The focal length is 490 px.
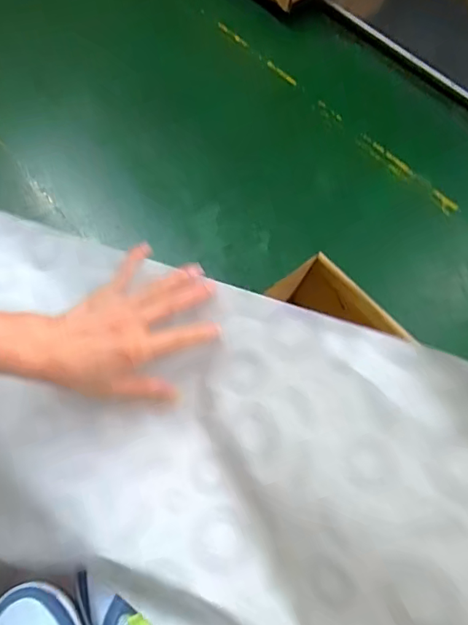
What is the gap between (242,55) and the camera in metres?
0.985

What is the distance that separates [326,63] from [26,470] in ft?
2.796

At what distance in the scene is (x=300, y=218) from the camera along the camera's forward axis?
82.0 centimetres

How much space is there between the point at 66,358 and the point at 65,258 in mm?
130

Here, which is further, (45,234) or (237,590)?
(45,234)

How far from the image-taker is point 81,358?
1.229 ft

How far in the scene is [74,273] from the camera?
457 millimetres

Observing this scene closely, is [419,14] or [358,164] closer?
[358,164]

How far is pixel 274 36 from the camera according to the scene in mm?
919

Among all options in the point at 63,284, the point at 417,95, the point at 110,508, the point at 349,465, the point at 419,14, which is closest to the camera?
the point at 349,465

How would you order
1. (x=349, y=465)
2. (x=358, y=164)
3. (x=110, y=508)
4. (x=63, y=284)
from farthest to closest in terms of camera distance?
(x=358, y=164), (x=63, y=284), (x=110, y=508), (x=349, y=465)

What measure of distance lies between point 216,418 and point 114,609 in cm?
17.0

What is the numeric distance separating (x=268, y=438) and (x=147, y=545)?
0.125 meters

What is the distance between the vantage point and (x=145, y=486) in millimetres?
407

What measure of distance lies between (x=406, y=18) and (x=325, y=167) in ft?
1.512

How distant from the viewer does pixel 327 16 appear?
2.873ft

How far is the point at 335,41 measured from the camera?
88.9 centimetres

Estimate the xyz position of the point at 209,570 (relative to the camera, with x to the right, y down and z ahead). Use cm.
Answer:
(-2.0, 19.5, 38.5)

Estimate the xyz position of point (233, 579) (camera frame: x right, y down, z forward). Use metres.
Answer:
(-0.003, 0.201, 0.384)

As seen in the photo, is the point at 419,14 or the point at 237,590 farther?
the point at 419,14

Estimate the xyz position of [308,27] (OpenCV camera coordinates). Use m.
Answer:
(0.136, -0.527, 0.893)

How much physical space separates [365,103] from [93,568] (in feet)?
2.835

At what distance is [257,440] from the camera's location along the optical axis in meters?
0.401
